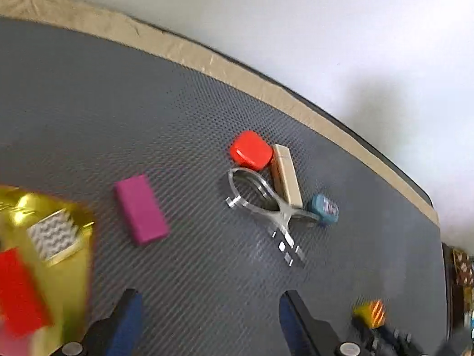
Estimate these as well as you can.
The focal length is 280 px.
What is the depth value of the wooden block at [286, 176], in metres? I'd estimate 0.305 m.
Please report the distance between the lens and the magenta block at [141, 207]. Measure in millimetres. Depth: 231 mm.
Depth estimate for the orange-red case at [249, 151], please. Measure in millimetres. Roughly 298 mm.
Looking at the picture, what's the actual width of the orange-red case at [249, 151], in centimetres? Looks like 4.7 cm.
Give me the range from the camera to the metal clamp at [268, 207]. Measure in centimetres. Approximately 29.4 cm.
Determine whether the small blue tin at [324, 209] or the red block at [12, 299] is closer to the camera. Going with the red block.
